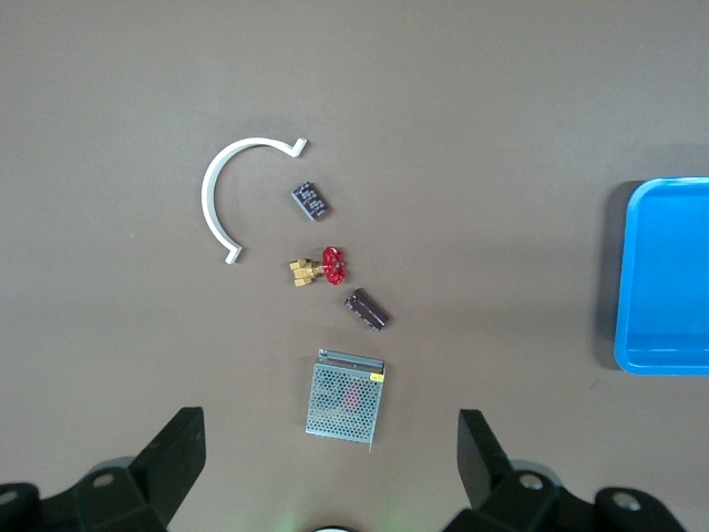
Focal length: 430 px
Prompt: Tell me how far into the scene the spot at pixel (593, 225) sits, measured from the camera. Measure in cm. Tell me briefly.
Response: It's about 57.9 cm away.

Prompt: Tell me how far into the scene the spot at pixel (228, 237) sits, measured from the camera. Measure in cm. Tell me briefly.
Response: Estimated at 60.0 cm.

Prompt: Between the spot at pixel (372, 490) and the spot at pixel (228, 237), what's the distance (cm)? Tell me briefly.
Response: About 44.8 cm, straight-line.

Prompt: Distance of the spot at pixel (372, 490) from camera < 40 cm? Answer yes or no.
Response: No.

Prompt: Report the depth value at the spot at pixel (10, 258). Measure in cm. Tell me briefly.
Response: Roughly 63.8 cm.

